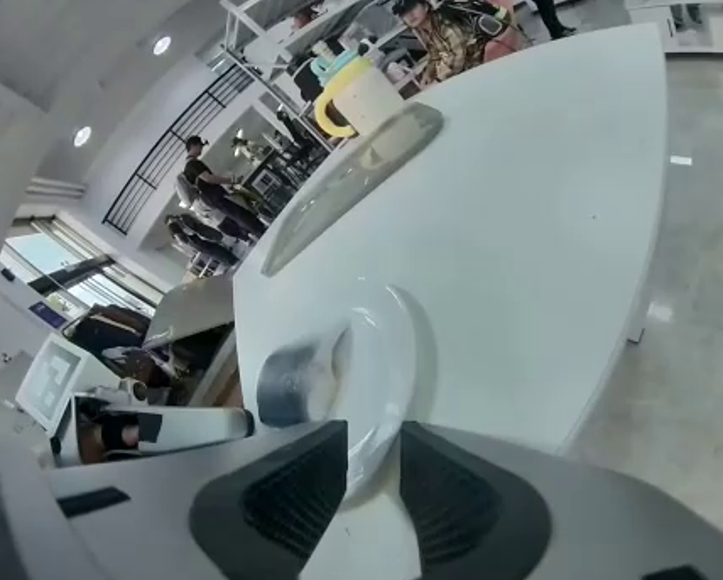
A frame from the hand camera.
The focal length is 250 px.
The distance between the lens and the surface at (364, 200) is 312mm.
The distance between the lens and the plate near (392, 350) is 133mm.
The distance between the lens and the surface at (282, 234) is 504mm.
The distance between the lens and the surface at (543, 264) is 103mm.
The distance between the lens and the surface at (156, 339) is 1969mm.
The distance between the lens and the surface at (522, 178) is 142mm.
